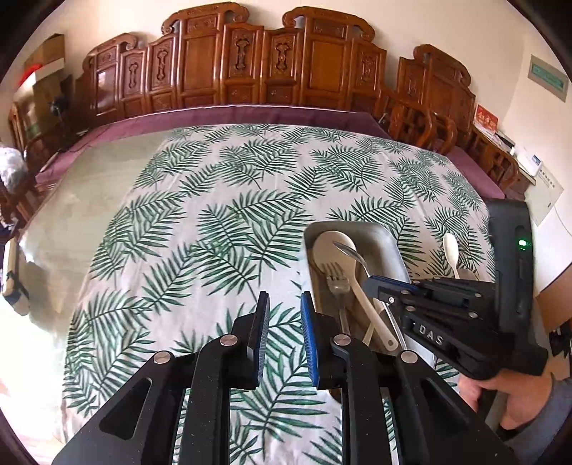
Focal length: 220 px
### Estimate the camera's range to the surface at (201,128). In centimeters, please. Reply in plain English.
Approximately 54.4 cm.

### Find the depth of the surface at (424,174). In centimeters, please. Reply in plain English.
Somewhere near 50.1 cm.

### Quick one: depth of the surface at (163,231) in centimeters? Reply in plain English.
Looks like 30.7 cm.

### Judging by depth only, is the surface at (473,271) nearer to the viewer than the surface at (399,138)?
Yes.

